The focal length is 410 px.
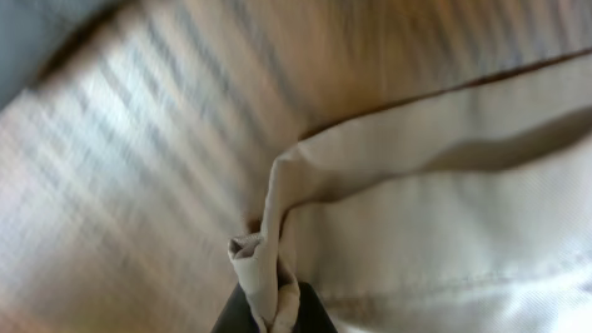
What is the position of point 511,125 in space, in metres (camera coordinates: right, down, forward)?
(0.041, -0.008, 0.079)

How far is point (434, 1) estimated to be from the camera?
71mm

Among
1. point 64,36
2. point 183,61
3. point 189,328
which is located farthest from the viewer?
point 189,328

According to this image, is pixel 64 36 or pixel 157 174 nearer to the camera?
pixel 64 36

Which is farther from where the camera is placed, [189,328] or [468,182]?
[189,328]

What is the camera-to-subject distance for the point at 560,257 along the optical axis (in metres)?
0.089

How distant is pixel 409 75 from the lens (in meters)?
0.076

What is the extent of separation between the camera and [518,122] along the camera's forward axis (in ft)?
0.257

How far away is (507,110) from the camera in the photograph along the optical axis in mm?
77

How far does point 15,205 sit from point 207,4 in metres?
0.071

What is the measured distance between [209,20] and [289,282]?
0.057 m

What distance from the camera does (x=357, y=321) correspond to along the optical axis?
3.97 inches

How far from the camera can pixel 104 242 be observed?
3.95 inches

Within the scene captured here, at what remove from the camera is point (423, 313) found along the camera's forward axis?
0.099 m

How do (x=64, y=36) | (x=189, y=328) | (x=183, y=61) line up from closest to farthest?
(x=64, y=36)
(x=183, y=61)
(x=189, y=328)

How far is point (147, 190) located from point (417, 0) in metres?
0.069

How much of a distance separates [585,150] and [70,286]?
4.93 inches

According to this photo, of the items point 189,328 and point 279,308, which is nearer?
point 279,308

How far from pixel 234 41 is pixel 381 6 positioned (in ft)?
0.090

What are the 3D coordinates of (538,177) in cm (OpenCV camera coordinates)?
(4.8, 0.2, 8.3)

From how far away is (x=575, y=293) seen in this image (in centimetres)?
9.3

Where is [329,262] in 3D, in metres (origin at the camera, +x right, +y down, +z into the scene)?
(0.008, 0.022, 0.094)
